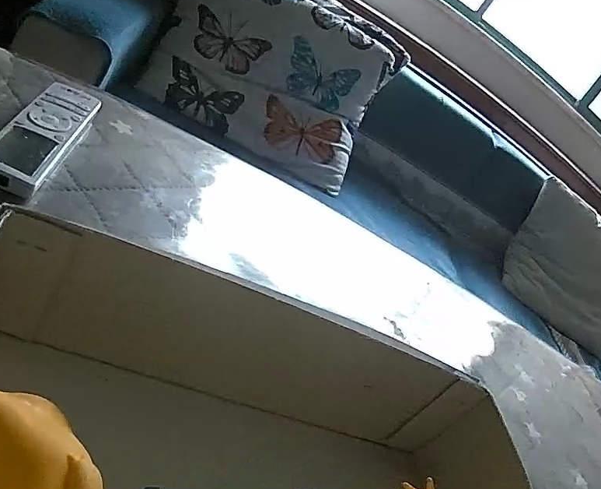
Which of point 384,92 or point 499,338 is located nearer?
point 499,338

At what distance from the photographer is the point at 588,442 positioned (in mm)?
539

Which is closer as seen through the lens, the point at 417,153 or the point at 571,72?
the point at 417,153

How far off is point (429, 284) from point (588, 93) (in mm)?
2558

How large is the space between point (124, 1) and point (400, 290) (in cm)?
109.3

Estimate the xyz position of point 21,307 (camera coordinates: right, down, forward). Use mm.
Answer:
(-118, 23, 224)

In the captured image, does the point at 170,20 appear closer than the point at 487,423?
No

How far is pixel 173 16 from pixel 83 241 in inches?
56.17

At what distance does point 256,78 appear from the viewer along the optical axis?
149.6 centimetres

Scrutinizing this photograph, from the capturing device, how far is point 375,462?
314 mm

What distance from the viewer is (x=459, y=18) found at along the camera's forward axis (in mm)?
2343

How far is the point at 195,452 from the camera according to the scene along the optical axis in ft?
0.806

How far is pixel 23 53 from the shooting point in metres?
1.048

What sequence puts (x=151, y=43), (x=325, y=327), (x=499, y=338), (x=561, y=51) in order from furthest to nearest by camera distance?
(x=561, y=51)
(x=151, y=43)
(x=499, y=338)
(x=325, y=327)

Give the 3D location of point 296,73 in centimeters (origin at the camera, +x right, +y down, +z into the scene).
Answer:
(-0.2, -46.3, 152.0)

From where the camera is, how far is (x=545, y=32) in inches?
98.11

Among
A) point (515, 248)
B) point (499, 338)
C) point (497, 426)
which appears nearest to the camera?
point (497, 426)

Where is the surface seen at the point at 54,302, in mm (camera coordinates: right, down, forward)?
(-103, 22, 227)

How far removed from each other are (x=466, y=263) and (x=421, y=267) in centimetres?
130.6

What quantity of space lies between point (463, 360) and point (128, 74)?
118.2 cm

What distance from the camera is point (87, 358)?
249mm

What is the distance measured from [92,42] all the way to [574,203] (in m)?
1.646

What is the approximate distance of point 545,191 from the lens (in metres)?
1.936
